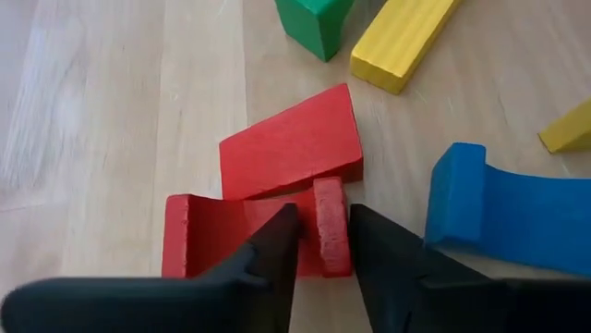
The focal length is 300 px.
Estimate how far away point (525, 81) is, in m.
0.12
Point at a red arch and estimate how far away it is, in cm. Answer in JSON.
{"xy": [330, 227], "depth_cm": 8.8}
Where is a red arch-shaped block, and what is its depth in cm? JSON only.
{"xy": [208, 235], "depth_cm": 10.3}
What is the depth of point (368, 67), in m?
0.12
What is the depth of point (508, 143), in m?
0.11
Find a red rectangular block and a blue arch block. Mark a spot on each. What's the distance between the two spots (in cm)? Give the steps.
Red rectangular block: at (291, 143), depth ~ 11.1 cm
Blue arch block: at (500, 208), depth ~ 9.5 cm
Gap in the image plane ~ 7.1 cm
Depth gap = 11.1 - 9.5 = 1.6 cm
Straight-line distance = sqrt(gap in the image plane**2 + depth gap**2) = sqrt(7.1**2 + 1.6**2) = 7.3 cm
